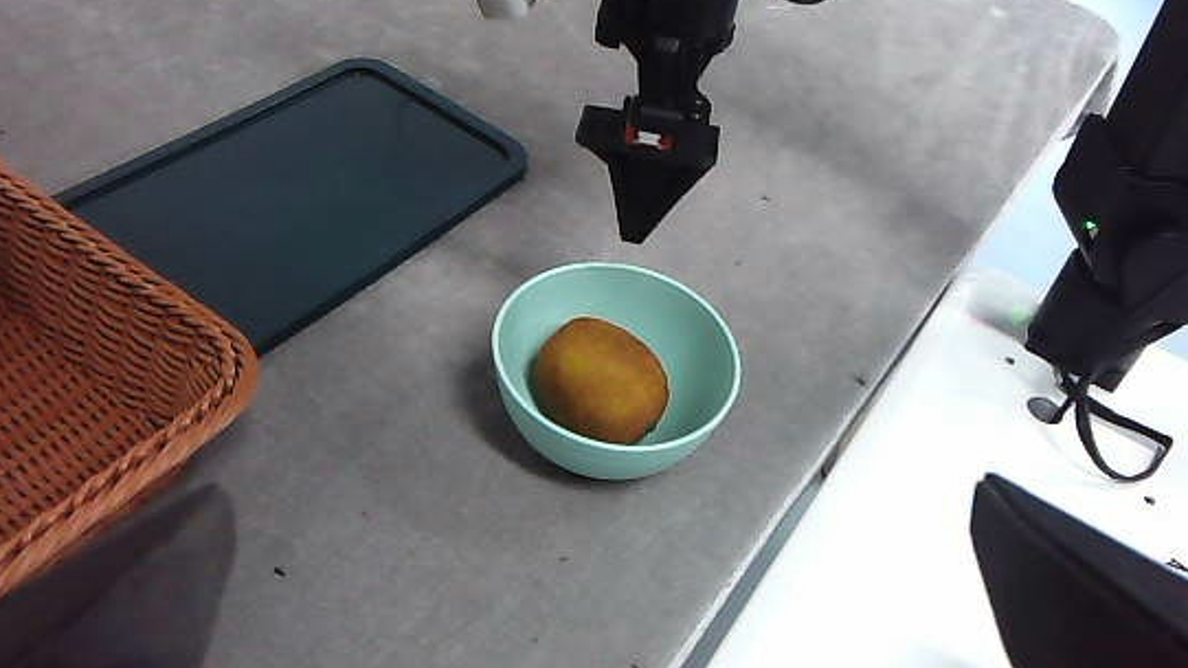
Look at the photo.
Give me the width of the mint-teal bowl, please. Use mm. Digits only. 117
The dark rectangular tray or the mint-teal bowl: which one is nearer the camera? mint-teal bowl
